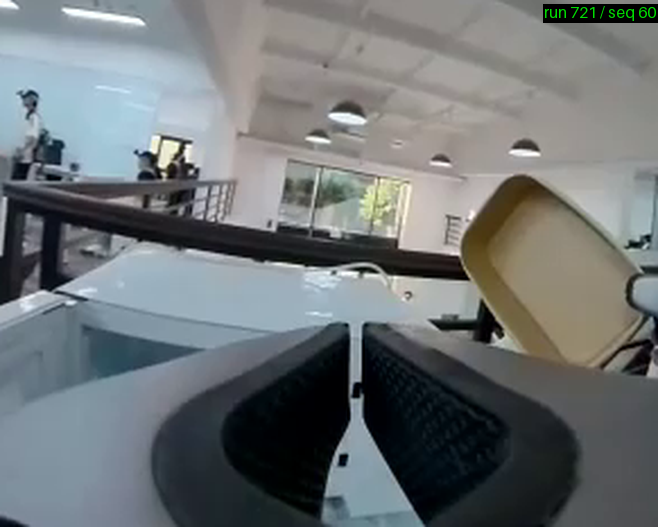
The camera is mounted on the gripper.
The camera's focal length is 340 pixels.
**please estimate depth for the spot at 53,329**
31 centimeters

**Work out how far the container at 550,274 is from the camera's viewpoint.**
28 centimeters

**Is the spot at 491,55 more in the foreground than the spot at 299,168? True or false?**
True

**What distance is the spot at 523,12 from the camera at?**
284 centimeters

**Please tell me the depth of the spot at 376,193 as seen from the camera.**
618 centimeters

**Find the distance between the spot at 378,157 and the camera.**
615 centimeters

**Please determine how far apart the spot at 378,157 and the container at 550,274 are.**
625 centimeters

